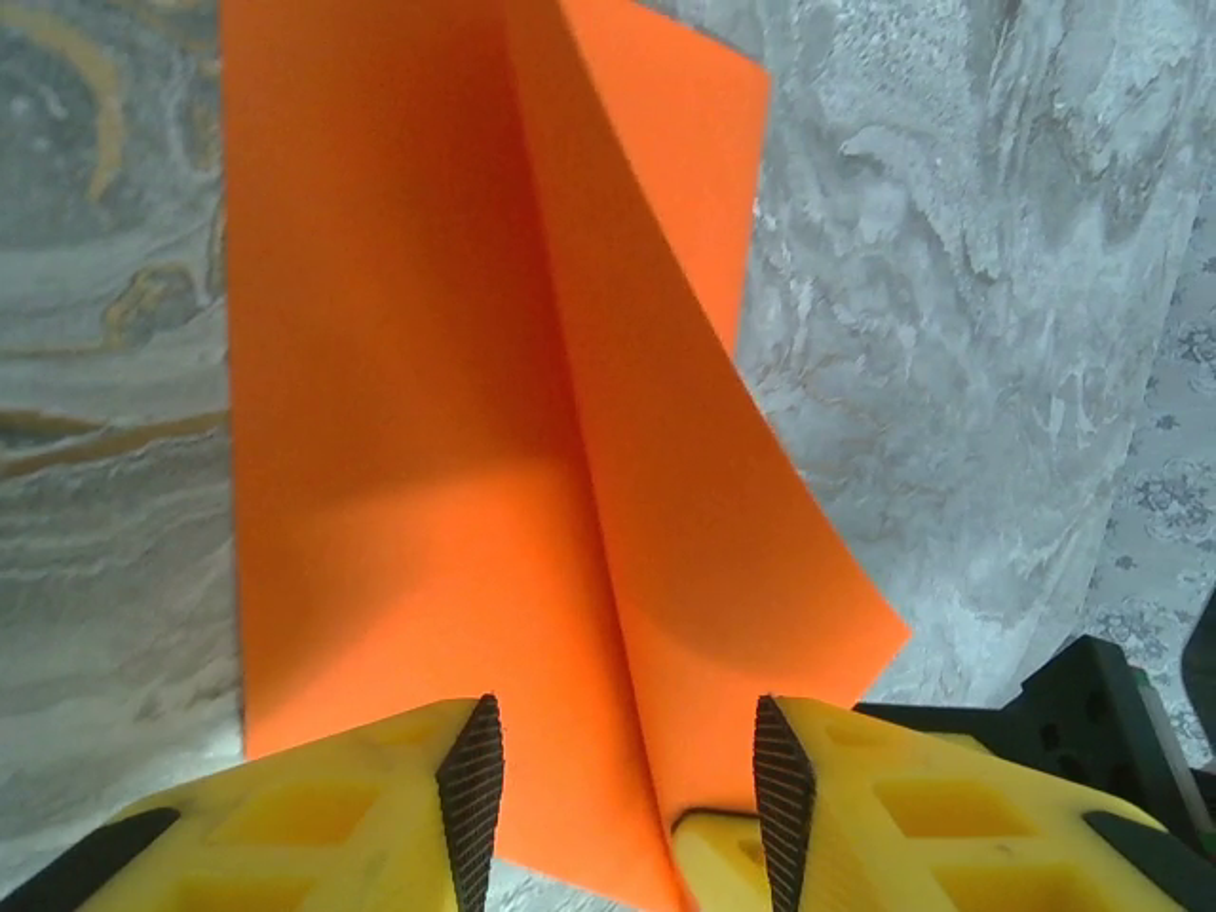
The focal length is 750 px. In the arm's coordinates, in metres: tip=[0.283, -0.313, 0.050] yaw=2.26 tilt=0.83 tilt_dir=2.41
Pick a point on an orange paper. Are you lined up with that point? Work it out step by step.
Orange paper: pixel (517, 485)
Going straight down, the gripper lands at: (459, 631)
Gap right in the picture ≈ 0.012 m
Gap up in the picture ≈ 0.021 m
Picture right, in the arm's axes = (cos(yaw), sin(yaw)) = (cos(2.26), sin(2.26)) = (-0.636, 0.772)
Picture up, in the arm's axes = (-sin(yaw), cos(yaw)) = (-0.772, -0.636)
Move = gap right * picture right + gap up * picture up = 0.012 * (-0.636, 0.772) + 0.021 * (-0.772, -0.636) = (-0.024, -0.004) m
Goal = tip + move = (0.283, -0.313) + (-0.024, -0.004) = (0.259, -0.317) m
Distance to move = sqrt((-0.024)^2 + (-0.004)^2) = 0.024 m
Lined up (within 0.02 m)? 0.024 >= 0.02, so no
